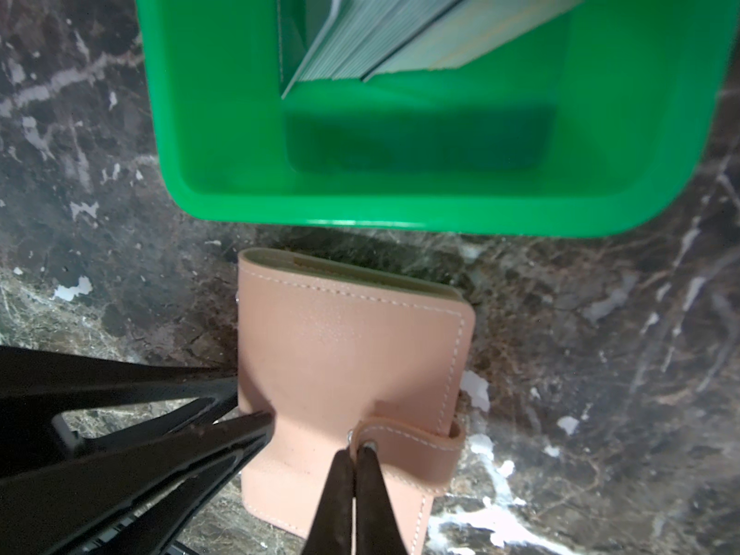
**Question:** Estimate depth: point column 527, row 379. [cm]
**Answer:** About 9.9 cm from the camera.

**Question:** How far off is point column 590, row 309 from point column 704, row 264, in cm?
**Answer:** It's about 2.5 cm.

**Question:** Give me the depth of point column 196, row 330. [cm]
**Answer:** 13.2 cm or so.

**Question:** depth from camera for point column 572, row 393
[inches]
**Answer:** 3.8 in or so.

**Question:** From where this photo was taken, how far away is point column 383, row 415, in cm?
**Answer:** Close to 9.5 cm.

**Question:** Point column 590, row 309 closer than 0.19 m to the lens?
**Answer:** yep

